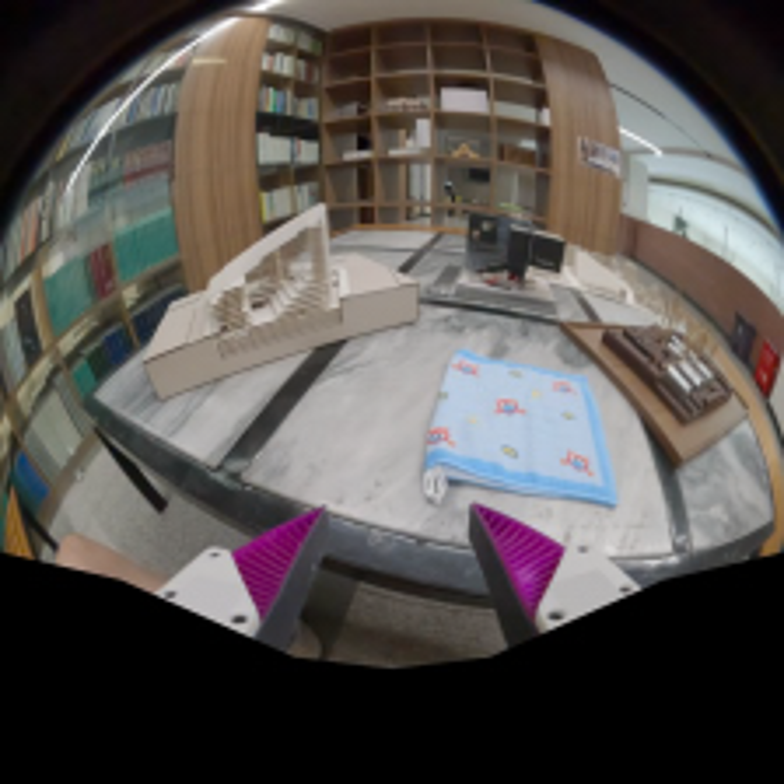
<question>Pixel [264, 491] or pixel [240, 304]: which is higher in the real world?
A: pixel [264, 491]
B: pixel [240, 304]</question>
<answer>B: pixel [240, 304]</answer>
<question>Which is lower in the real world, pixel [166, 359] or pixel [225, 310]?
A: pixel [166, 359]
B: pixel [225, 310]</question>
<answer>A: pixel [166, 359]</answer>
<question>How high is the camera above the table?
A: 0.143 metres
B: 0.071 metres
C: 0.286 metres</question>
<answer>C: 0.286 metres</answer>
